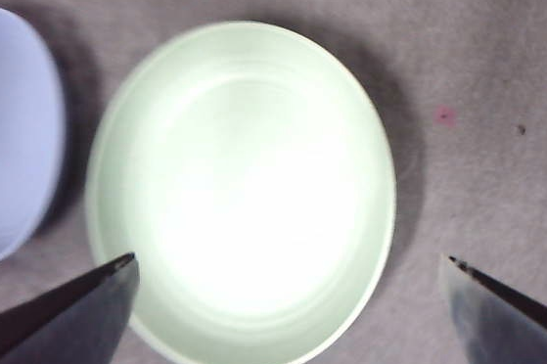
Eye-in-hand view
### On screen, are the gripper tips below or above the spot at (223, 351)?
The gripper tips appear above the spot at (223, 351) in the frame.

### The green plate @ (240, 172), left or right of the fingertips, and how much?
4 centimeters left, more or less.

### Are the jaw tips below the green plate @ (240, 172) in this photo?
Yes.

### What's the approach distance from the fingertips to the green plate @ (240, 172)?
Something like 15 centimeters.

